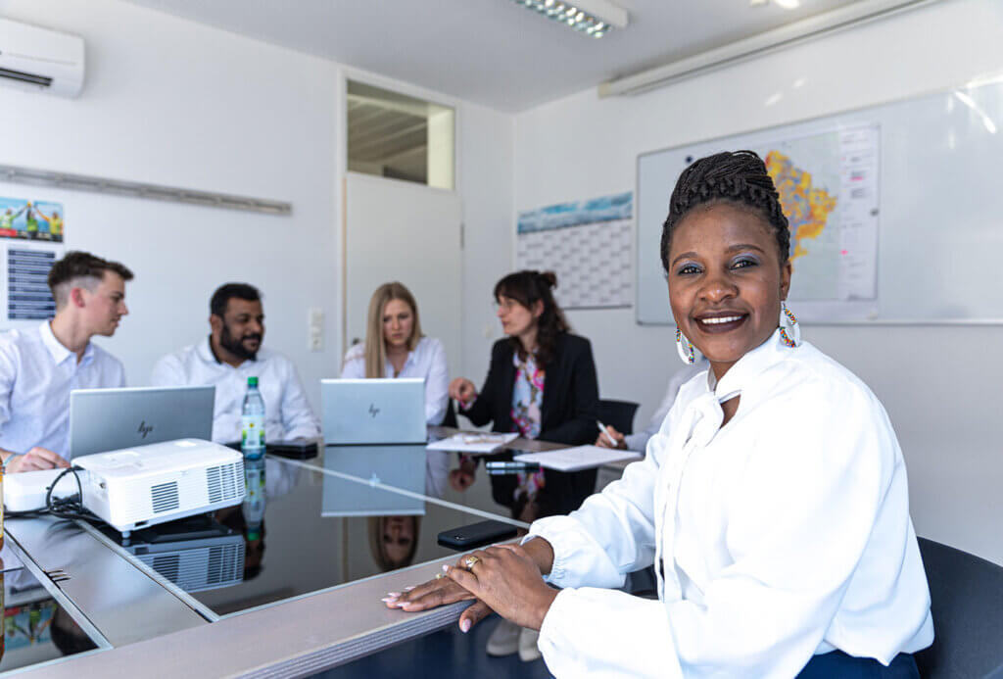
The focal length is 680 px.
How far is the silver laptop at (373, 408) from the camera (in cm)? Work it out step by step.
Endpoints: (320, 412), (425, 411)
Actual span ≈ 37.4 cm
Span in the image = √((425 - 320)² + (412 - 411)²) = 105 px
Depth = focal length × actual span / span in the image = 680 × 37.4 / 105 = 242.2 cm
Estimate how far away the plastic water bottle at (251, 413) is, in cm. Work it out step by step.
Endpoints: (253, 376), (253, 461)
Actual span ≈ 27.8 cm
Span in the image = 461 - 376 = 85 px
Depth = focal length × actual span / span in the image = 680 × 27.8 / 85 = 222.4 cm
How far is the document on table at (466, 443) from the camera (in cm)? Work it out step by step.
Endpoints: (429, 443), (509, 443)
Actual span ≈ 28.2 cm
Span in the image = 509 - 429 = 80 px
Depth = focal length × actual span / span in the image = 680 × 28.2 / 80 = 239.7 cm
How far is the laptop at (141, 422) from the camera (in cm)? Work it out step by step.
Endpoints: (69, 425), (213, 417)
Actual span ≈ 39.5 cm
Span in the image = √((213 - 69)² + (425 - 417)²) = 144 px
Depth = focal length × actual span / span in the image = 680 × 39.5 / 144 = 186.5 cm
